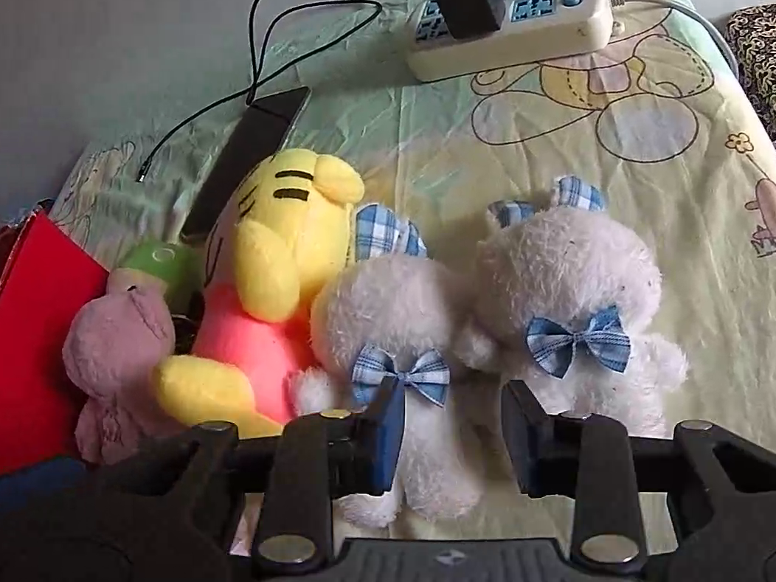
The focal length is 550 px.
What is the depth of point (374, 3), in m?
0.557
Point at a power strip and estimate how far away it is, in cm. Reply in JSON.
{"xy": [555, 13], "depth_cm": 37.0}
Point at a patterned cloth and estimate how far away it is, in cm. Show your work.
Location: (552, 343)
Edge pixels: (530, 352), (627, 337)
Span in the image = √((627 - 530)² + (352 - 337)²) = 98 px
True span ≈ 3.9 cm
Depth = focal length × true span / span in the image = 550 × 3.9 / 98 = 21.9 cm
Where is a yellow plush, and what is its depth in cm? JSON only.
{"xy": [276, 243], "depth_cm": 24.0}
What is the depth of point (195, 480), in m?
0.069
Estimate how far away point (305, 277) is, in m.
0.256
